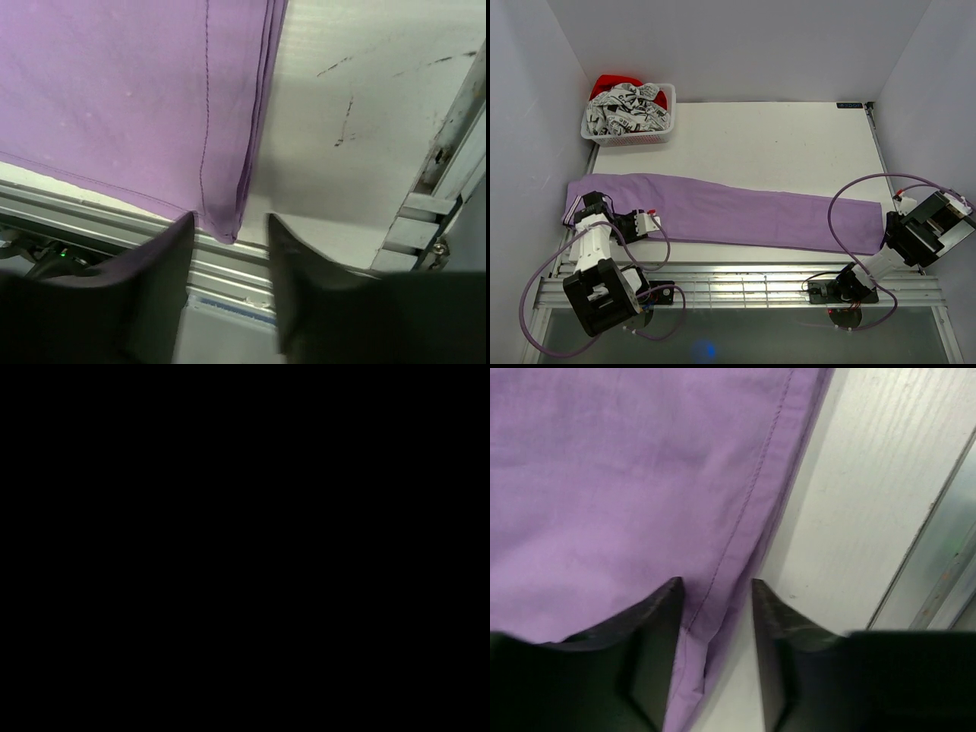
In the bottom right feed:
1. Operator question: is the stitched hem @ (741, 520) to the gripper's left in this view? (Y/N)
N
